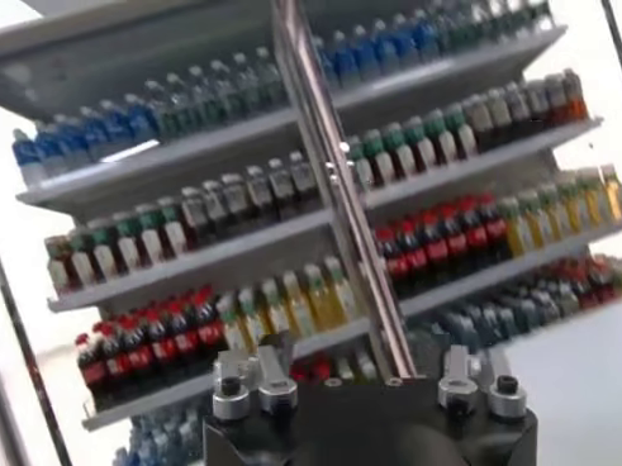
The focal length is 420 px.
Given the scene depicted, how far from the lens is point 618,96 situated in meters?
1.960

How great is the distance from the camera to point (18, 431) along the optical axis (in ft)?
5.916

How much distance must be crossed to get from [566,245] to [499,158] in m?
0.353

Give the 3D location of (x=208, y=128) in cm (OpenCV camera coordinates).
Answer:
(-32.4, -33.0, 134.3)

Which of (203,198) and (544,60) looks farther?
(544,60)

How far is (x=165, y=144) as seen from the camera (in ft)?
4.350

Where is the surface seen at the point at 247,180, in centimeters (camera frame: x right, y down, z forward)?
(-19.5, -16.2, 130.8)

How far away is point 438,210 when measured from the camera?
143.4 centimetres

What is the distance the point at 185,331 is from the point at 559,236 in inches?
48.16

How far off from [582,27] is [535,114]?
1.013 m

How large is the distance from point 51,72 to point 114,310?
32.63 inches

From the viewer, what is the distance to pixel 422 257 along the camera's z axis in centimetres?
130.4

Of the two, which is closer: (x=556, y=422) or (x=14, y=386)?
(x=556, y=422)

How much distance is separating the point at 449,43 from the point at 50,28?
1.191 meters

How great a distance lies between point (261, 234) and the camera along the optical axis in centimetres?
125.3

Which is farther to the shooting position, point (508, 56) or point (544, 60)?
point (544, 60)

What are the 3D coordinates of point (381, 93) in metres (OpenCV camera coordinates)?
(0.234, -0.458, 1.367)

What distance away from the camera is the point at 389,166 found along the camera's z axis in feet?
4.349

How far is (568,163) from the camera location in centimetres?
165.8

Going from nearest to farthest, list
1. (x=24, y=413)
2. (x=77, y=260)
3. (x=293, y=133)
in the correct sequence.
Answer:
1. (x=77, y=260)
2. (x=293, y=133)
3. (x=24, y=413)

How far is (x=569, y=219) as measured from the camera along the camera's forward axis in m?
1.333

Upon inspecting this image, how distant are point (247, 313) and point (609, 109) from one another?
6.437 feet

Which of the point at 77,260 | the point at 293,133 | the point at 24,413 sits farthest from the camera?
the point at 24,413
